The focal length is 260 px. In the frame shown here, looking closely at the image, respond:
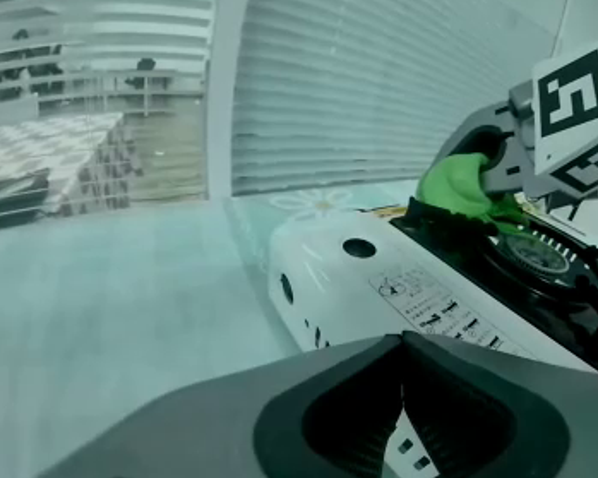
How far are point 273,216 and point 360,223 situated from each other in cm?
18.5

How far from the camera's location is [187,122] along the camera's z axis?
335 millimetres

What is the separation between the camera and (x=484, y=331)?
4.26 inches

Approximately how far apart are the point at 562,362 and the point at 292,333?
0.175m

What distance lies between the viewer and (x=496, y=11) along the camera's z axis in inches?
14.31

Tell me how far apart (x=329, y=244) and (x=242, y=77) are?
298mm

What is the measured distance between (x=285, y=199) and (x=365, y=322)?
1.007 feet

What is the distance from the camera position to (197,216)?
0.351 metres

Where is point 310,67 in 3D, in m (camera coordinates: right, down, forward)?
(0.003, -0.263, 0.359)

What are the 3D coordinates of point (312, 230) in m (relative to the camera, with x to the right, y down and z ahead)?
(0.010, -0.006, 0.190)

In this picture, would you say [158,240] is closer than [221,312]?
No

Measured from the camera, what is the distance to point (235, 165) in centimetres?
40.8

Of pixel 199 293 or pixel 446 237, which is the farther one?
pixel 199 293

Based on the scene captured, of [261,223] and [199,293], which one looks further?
[261,223]

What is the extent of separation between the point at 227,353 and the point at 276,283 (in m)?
0.066

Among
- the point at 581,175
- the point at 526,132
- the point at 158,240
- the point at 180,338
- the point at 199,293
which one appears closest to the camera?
the point at 581,175

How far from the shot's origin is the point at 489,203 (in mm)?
184

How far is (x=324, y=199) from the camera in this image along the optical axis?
0.421 m

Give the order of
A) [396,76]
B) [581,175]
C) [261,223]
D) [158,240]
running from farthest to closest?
[396,76] → [261,223] → [158,240] → [581,175]

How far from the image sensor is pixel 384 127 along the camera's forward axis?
469 millimetres

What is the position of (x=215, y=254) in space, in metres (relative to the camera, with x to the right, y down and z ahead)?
(-0.090, 0.017, 0.293)

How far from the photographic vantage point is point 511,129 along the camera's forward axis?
0.154 meters

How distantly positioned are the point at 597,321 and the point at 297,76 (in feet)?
1.514
